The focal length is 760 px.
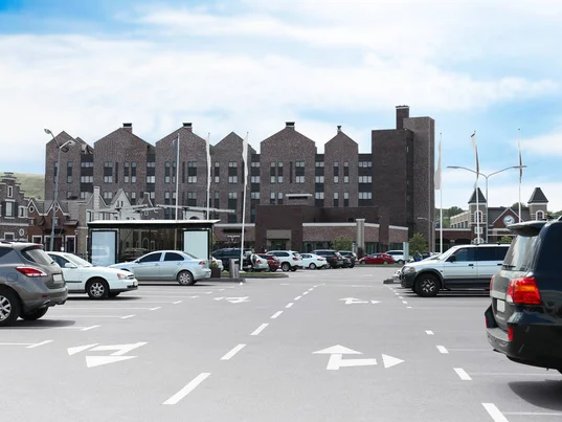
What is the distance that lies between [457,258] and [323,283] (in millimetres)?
12482

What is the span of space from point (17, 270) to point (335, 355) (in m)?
7.45

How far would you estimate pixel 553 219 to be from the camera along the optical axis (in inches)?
323

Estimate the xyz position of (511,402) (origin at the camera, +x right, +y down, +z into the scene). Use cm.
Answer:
(235, 196, 779)

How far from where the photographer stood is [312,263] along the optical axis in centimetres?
6516

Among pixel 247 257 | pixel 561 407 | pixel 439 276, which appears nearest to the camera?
pixel 561 407

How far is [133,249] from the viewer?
3807 centimetres

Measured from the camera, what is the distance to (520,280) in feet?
25.7

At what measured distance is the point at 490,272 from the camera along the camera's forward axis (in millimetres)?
25929

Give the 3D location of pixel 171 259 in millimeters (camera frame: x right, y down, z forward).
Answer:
(-4866, 2131, 33601)

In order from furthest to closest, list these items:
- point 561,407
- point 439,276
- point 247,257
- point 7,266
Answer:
point 247,257, point 439,276, point 7,266, point 561,407

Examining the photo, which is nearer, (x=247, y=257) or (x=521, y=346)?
(x=521, y=346)

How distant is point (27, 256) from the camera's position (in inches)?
621

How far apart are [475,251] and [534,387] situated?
18054mm

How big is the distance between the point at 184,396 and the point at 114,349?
432cm

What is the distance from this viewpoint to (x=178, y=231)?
123 feet

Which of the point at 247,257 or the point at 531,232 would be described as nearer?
the point at 531,232

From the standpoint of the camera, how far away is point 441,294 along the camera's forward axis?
28290mm

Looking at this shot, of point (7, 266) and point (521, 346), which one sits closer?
point (521, 346)

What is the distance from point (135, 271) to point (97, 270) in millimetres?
9167

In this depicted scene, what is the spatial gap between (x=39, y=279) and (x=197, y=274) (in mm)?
17853

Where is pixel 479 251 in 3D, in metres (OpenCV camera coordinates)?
(6.86, 1.41, 26.30)

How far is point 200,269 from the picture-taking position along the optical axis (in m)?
33.3
